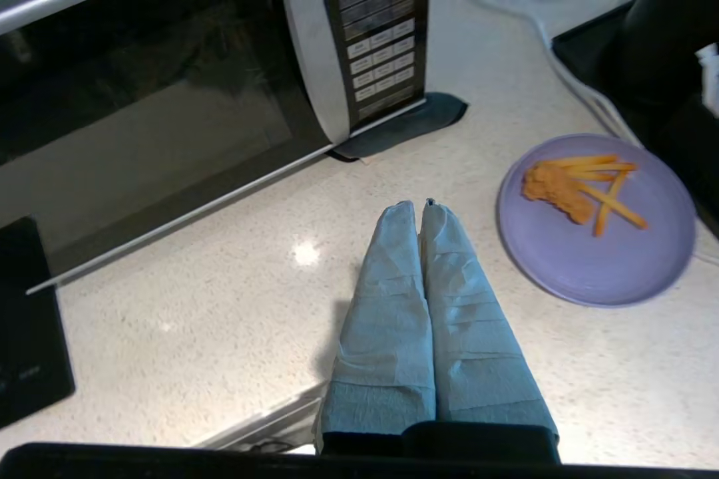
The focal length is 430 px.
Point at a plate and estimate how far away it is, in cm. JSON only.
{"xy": [607, 271], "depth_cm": 45.5}
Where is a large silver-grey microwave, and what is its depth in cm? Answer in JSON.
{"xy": [136, 105], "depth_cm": 32.2}
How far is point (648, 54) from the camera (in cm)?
46.3
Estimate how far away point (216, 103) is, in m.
0.35
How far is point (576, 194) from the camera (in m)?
0.47
